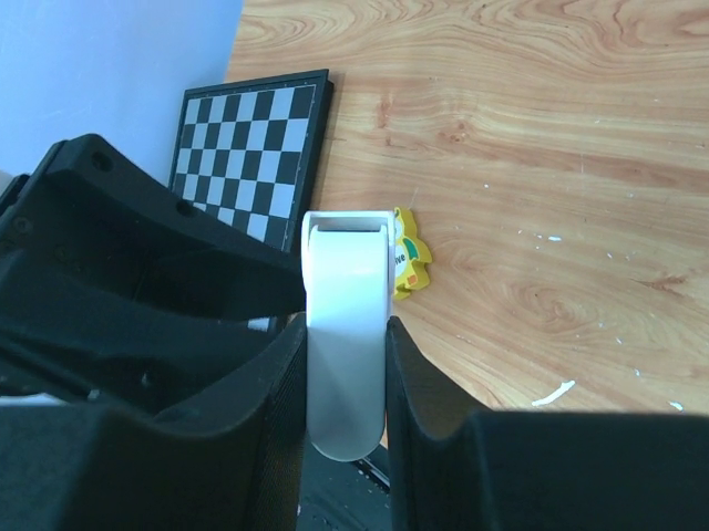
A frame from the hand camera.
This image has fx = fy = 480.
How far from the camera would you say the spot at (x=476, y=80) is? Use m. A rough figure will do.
about 0.38m

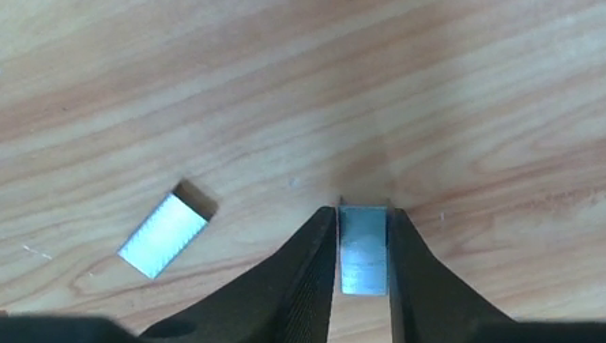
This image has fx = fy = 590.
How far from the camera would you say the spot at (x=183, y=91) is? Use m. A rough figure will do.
about 0.15m

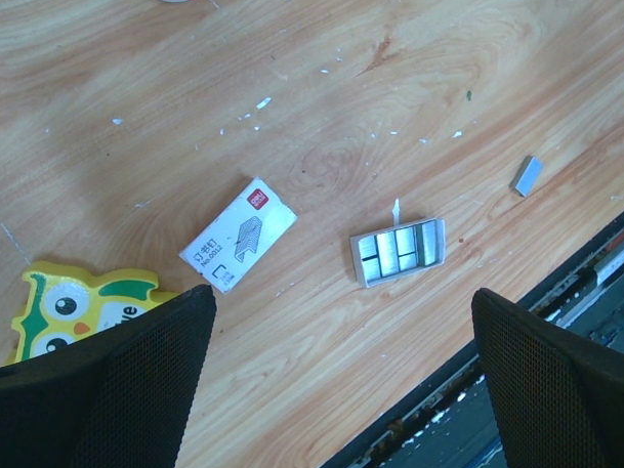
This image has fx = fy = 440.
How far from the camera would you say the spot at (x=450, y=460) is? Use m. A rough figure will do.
about 0.33m

